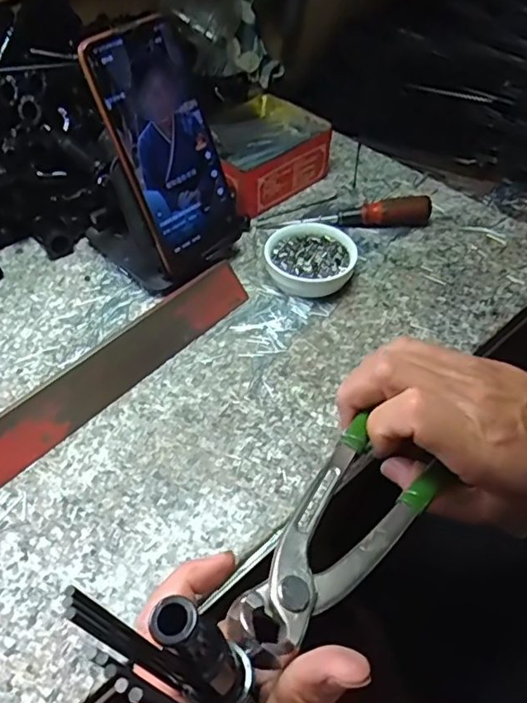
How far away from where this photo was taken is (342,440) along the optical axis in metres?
0.27

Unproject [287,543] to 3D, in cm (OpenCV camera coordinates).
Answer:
(0.9, 7.7, 22.0)

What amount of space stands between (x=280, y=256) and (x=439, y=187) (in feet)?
0.66

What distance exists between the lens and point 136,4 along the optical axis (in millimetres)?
698

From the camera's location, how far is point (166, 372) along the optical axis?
0.41 meters

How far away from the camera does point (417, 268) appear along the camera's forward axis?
1.615 ft

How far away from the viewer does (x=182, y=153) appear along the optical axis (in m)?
0.43

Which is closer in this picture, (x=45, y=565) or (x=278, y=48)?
(x=45, y=565)

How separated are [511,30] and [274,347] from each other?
1.599 feet

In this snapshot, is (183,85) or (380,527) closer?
(380,527)

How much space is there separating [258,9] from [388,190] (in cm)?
35.3

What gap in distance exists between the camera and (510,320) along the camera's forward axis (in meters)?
0.45

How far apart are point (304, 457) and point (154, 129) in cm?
25.6

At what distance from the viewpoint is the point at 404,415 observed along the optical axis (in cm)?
25.0

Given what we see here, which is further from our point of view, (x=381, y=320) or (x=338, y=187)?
(x=338, y=187)

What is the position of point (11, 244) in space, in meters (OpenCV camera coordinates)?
(-0.229, -0.097, 0.510)

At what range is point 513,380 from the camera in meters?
0.29

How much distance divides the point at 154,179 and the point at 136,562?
0.27 m

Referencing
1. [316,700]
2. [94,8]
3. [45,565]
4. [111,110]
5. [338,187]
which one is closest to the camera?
[316,700]

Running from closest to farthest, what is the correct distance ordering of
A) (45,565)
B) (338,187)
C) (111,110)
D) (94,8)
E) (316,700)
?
(316,700)
(45,565)
(111,110)
(338,187)
(94,8)

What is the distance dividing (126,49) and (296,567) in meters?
0.35

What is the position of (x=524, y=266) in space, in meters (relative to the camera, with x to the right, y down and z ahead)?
(0.223, -0.072, 0.493)

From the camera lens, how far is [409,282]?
0.48 metres
